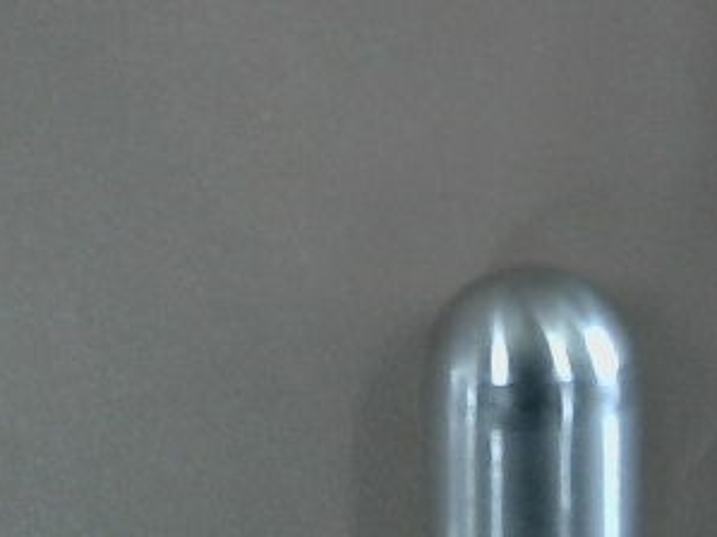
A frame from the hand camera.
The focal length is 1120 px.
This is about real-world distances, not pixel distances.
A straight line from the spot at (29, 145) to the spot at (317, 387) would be 5 centimeters long.
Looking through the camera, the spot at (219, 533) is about 15 centimeters away.
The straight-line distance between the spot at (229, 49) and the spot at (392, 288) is 4 centimeters.
